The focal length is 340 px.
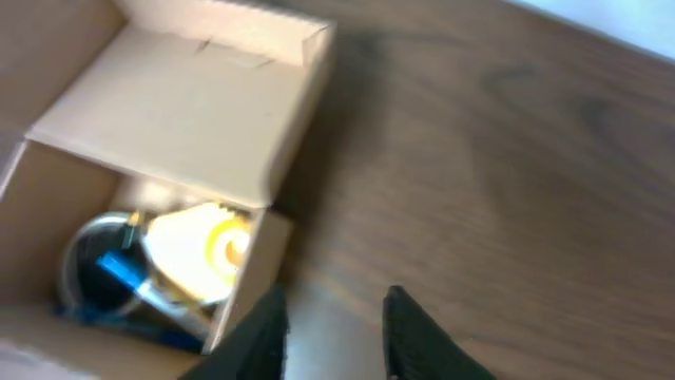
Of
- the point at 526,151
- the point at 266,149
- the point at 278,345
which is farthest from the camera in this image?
the point at 526,151

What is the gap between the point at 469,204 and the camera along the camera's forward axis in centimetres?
31.4

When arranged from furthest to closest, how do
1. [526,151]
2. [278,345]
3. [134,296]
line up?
[526,151] > [134,296] > [278,345]

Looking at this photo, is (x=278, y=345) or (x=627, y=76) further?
(x=627, y=76)

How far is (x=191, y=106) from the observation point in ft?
0.885

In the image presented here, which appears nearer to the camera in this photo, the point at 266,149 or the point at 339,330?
the point at 266,149

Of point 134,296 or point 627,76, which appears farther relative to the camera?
point 627,76

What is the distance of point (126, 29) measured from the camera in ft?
0.967

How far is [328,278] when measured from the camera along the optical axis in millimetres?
310

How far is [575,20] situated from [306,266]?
354mm

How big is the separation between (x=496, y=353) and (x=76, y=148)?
1.209 ft

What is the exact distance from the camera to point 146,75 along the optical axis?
0.281 metres

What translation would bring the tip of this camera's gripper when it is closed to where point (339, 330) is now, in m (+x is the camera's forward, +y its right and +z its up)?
(0.206, 0.004, -0.091)

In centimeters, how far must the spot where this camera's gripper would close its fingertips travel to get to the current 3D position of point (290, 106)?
20.8

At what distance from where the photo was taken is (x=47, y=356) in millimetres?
213

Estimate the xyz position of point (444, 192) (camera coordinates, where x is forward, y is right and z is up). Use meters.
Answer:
(0.317, 0.102, -0.004)

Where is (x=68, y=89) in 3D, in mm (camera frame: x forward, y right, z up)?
(265, -208, 77)

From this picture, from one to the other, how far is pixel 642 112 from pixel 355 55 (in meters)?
0.276

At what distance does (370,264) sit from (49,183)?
0.276 m

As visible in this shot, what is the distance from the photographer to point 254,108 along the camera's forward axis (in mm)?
272

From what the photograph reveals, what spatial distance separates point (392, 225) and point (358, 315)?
0.281ft

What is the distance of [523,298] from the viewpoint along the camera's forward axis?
294 mm

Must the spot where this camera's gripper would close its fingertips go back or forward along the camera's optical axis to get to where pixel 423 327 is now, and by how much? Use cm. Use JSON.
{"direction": "back", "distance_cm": 2.7}

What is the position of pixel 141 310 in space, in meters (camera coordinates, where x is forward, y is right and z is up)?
(0.304, -0.173, -0.110)

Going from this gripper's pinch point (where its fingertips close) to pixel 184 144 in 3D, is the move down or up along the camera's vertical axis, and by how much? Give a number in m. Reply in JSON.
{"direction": "up", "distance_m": 0.068}

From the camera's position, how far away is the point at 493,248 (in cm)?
30.4

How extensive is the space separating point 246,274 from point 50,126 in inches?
7.41
